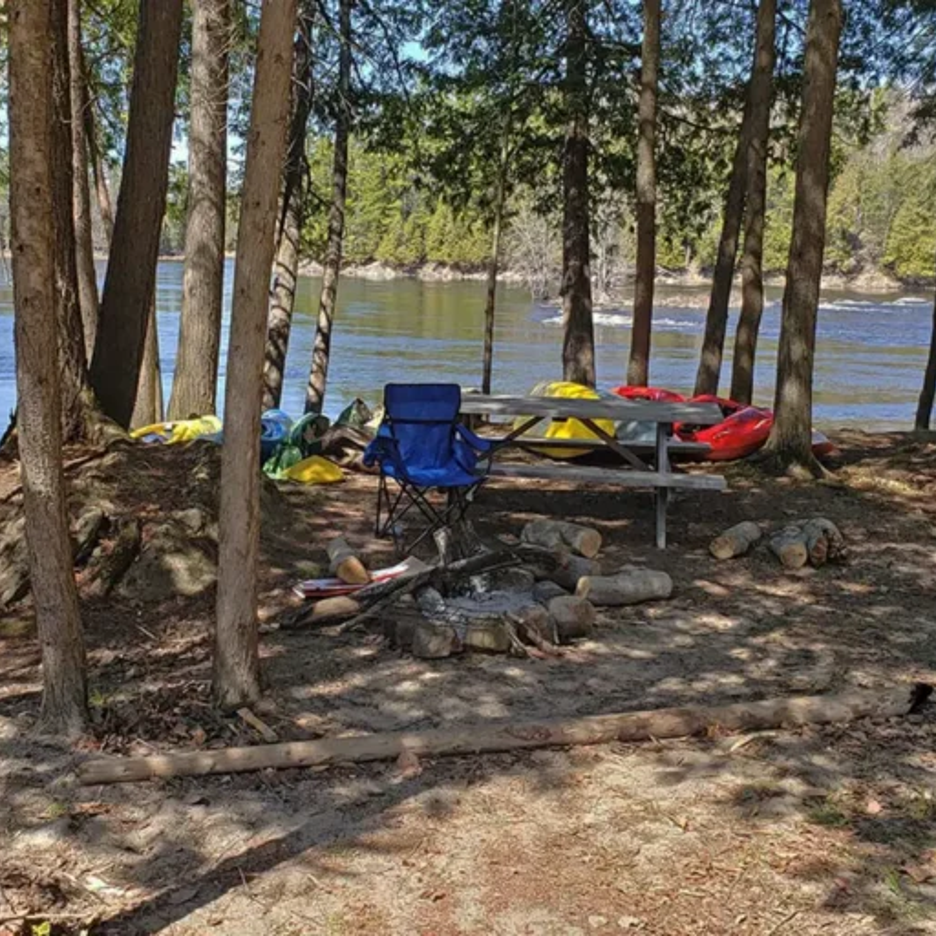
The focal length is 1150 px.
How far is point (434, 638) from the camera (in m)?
4.594
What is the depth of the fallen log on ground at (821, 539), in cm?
600.4
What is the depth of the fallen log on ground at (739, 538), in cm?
613.3
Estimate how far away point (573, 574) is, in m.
5.469
